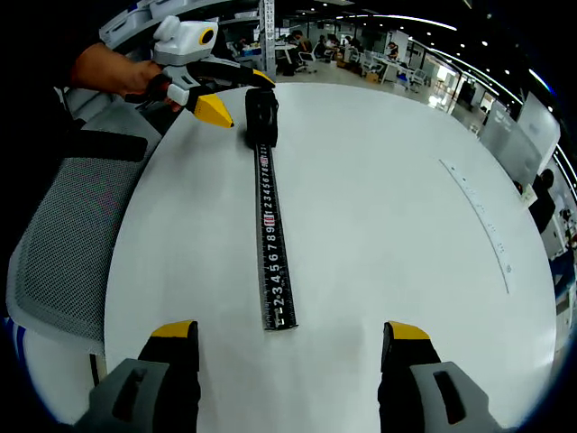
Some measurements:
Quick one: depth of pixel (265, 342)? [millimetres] 138 millimeters
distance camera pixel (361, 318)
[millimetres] 147 millimeters
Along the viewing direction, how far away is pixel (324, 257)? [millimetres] 178 millimeters
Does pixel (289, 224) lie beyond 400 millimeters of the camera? No
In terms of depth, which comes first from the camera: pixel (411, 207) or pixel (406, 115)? Pixel (411, 207)
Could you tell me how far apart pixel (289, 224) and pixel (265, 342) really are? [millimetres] 117 millimeters
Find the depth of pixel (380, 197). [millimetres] 219 millimeters
